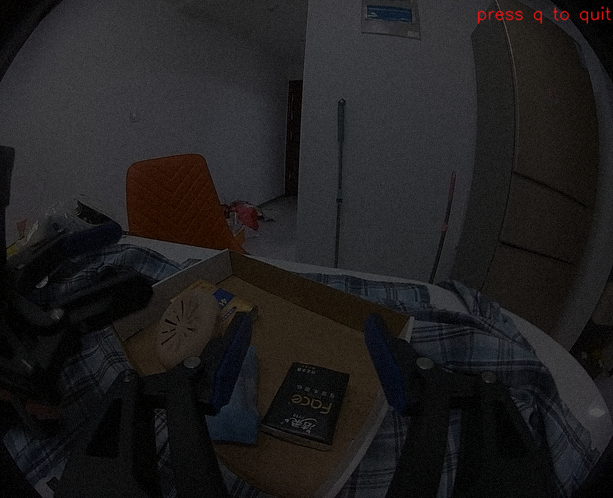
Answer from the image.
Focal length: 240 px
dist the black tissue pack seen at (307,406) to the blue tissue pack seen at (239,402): 4.6 cm
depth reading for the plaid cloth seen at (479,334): 16.7 cm
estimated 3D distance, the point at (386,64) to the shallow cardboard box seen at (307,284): 127.4 cm
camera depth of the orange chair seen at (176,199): 78.4 cm
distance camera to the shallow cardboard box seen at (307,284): 25.1 cm
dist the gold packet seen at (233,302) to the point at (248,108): 316.0 cm
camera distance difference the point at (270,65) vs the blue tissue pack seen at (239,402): 257.8 cm
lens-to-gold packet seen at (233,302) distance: 23.8 cm
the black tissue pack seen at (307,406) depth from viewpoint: 13.8 cm
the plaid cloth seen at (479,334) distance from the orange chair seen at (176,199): 94.6 cm
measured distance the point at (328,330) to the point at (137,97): 205.9 cm
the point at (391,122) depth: 100.7 cm
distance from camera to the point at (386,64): 87.0 cm
